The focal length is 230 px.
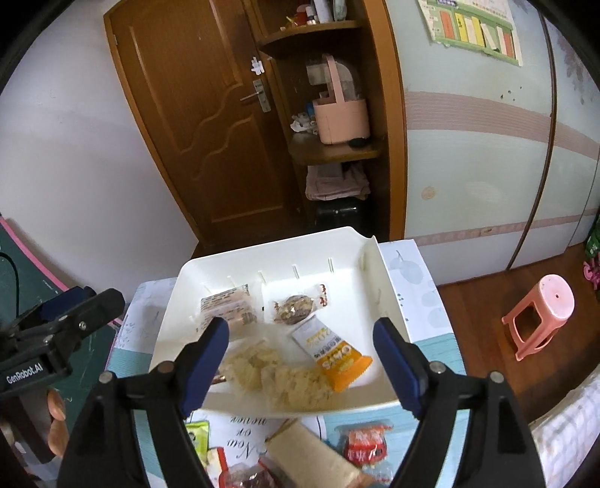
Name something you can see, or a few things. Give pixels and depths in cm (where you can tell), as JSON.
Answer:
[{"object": "tan packet", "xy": [311, 454], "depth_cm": 17.9}, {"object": "pale crumbly snack bag", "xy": [278, 371], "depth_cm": 25.7}, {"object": "clear cracker packet", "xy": [228, 307]}, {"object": "white tray", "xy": [374, 262], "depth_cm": 30.8}, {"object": "orange oat bar", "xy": [332, 352], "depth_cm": 24.8}, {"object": "small round nut snack", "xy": [294, 305], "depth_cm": 32.4}]

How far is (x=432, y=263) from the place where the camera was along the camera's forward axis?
0.90 metres

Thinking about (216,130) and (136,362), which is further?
(216,130)

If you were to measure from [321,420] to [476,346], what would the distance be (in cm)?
94.9

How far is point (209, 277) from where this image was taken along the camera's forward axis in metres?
0.39

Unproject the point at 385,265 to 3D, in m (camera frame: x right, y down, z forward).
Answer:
(0.101, 0.008, 0.262)

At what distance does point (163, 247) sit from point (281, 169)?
2.882ft

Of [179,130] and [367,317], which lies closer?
[367,317]

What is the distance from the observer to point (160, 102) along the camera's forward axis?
0.92 m

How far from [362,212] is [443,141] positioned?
0.51m

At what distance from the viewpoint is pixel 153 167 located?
3.849 ft

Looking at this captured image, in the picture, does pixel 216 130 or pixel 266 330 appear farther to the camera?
pixel 216 130

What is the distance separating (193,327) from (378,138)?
69.5 centimetres

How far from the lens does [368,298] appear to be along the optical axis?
0.33 metres

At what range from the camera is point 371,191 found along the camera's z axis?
0.91 meters

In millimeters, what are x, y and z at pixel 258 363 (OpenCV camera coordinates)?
(-54, 136, 272)

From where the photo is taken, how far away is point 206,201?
4.727ft

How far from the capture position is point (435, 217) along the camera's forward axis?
2.381 feet
